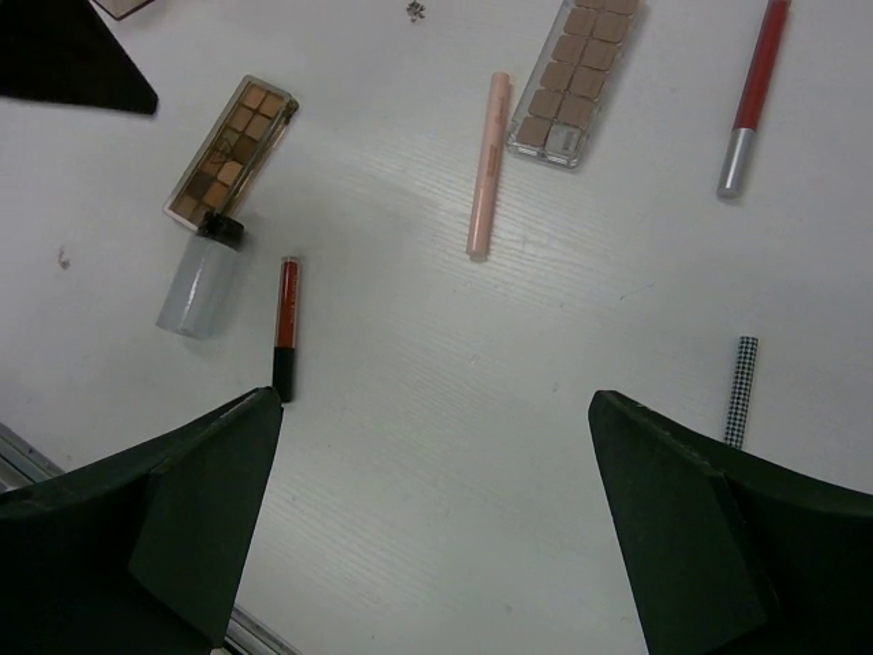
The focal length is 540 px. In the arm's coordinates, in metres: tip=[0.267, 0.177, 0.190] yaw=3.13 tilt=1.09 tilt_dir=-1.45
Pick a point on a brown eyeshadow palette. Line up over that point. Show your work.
Brown eyeshadow palette: at (253, 122)
Going straight down, the gripper lands at: (514, 425)
Offset right in the picture ~ -0.195 m
Offset up in the picture ~ 0.237 m
Picture right, in the arm's axes = (cos(yaw), sin(yaw)) = (cos(3.13), sin(3.13)) = (-1.000, 0.012)
Picture up, in the arm's axes = (-sin(yaw), cos(yaw)) = (-0.012, -1.000)
Move = offset right * picture right + offset up * picture up = -0.195 * (-1.000, 0.012) + 0.237 * (-0.012, -1.000) = (0.192, -0.239) m
New position = tip + move = (0.267, 0.177) + (0.192, -0.239) = (0.459, -0.062) m
Distance to move = sqrt(0.192**2 + (-0.239)**2) = 0.307 m
Lined up to begin with (within 0.02 m)? 0.307 >= 0.02, so no
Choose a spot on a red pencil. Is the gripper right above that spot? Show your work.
Red pencil: at (761, 67)
Going straight down, the gripper lands at: (514, 425)
Offset right in the picture ~ 0.159 m
Offset up in the picture ~ 0.209 m
Picture right, in the arm's axes = (cos(yaw), sin(yaw)) = (cos(3.13), sin(3.13)) = (-1.000, 0.012)
Picture up, in the arm's axes = (-sin(yaw), cos(yaw)) = (-0.012, -1.000)
Move = offset right * picture right + offset up * picture up = 0.159 * (-1.000, 0.012) + 0.209 * (-0.012, -1.000) = (-0.162, -0.207) m
New position = tip + move = (0.267, 0.177) + (-0.162, -0.207) = (0.105, -0.030) m
Distance to move = sqrt((-0.162)**2 + (-0.207)**2) = 0.263 m
Lined up (within 0.02 m)? 0.263 >= 0.02, so no
